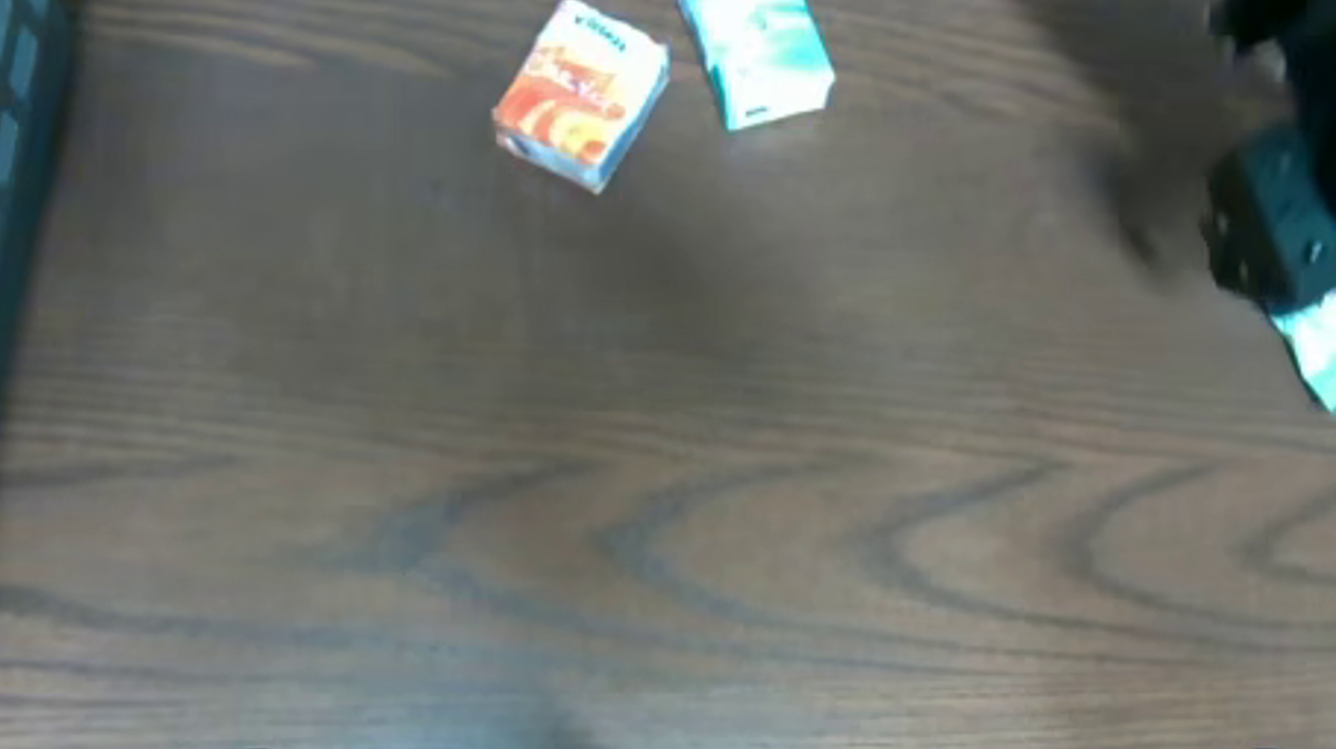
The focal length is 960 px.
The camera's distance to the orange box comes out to 17 in.
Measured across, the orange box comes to 2 in.
